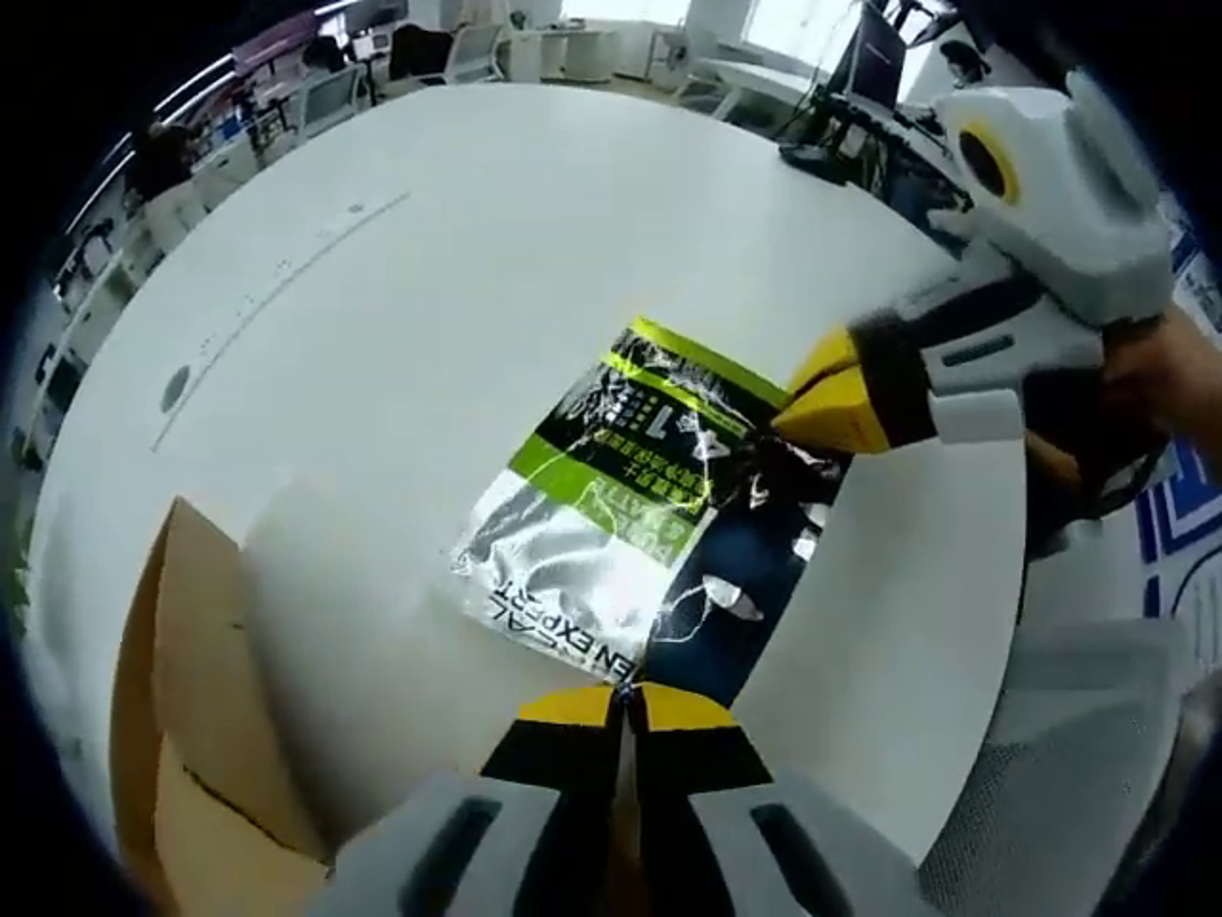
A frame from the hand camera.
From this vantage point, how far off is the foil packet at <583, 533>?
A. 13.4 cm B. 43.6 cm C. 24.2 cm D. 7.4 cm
A
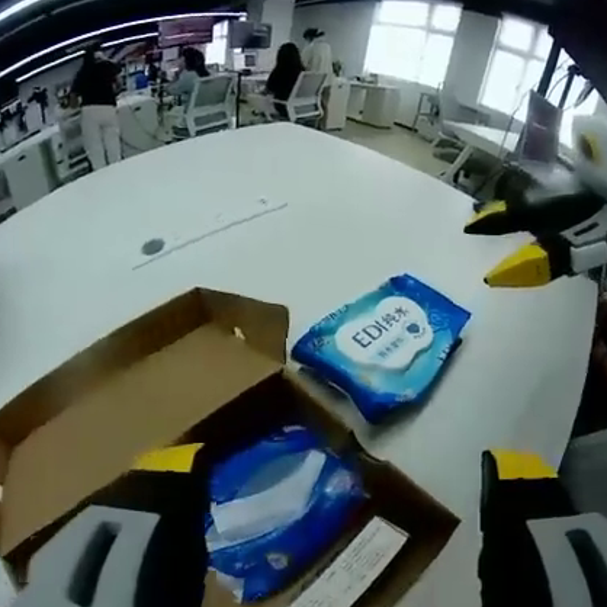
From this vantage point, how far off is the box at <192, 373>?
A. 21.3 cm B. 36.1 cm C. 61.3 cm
A
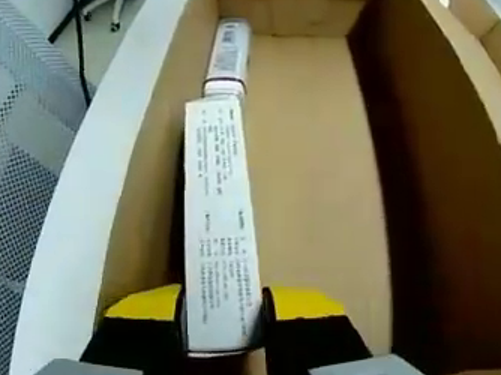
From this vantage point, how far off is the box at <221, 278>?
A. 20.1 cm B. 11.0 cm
B
